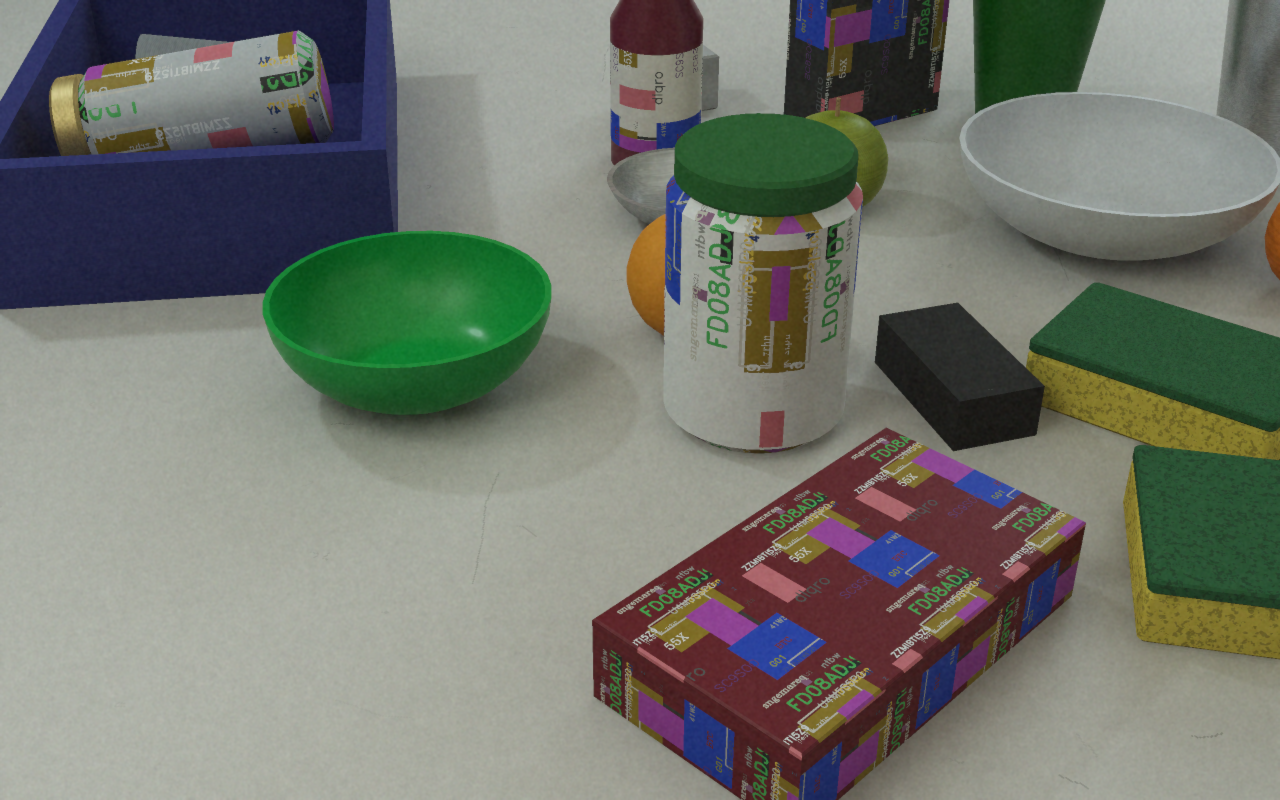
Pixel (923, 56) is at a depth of 963 millimeters.
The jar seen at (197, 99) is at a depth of 785 millimeters.
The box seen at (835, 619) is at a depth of 512 millimeters.
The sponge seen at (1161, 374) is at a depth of 653 millimeters.
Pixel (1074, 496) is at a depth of 633 millimeters.
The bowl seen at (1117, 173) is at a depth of 884 millimeters.
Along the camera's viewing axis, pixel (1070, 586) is 572 millimeters out.
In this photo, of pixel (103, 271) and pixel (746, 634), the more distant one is pixel (103, 271).
